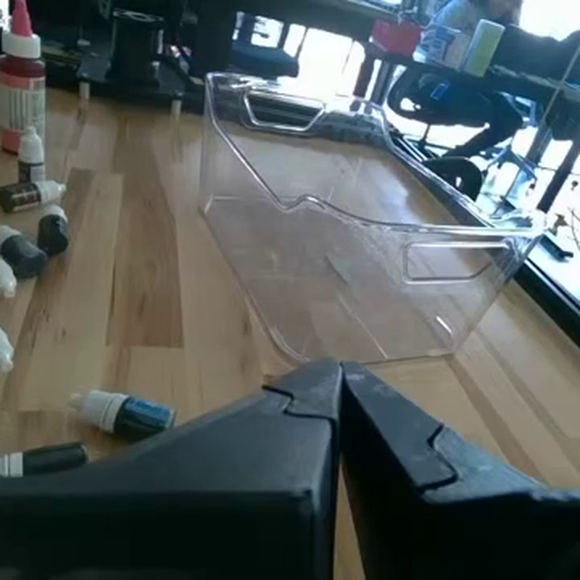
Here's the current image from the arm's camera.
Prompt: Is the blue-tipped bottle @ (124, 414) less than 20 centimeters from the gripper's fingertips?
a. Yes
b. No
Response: a. Yes

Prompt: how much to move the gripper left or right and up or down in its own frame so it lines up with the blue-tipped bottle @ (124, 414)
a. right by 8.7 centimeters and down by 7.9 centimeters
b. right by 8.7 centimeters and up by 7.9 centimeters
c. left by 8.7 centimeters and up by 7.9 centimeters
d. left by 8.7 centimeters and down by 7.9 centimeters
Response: d. left by 8.7 centimeters and down by 7.9 centimeters

